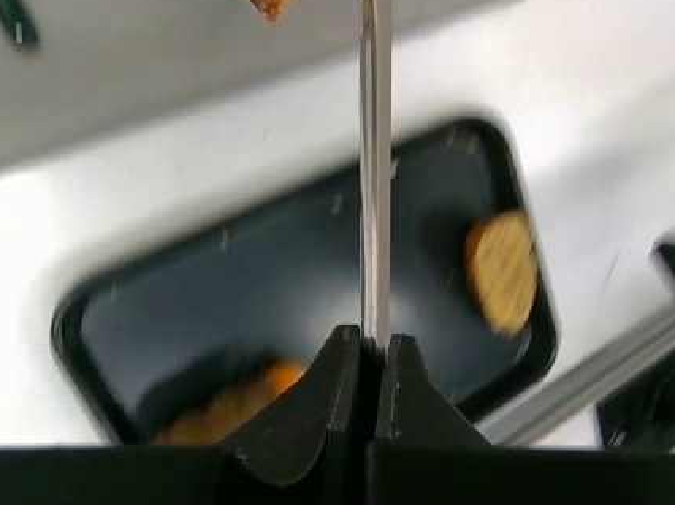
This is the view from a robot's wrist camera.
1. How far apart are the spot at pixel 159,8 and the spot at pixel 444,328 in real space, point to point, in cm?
30.0 cm.
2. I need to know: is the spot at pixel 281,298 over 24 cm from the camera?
Yes.
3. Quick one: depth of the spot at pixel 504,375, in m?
0.525 m.
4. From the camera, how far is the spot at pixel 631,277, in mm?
581 mm.
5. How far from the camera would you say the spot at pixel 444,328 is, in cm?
49.3 cm.
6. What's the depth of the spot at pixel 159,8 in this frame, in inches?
14.4 in.
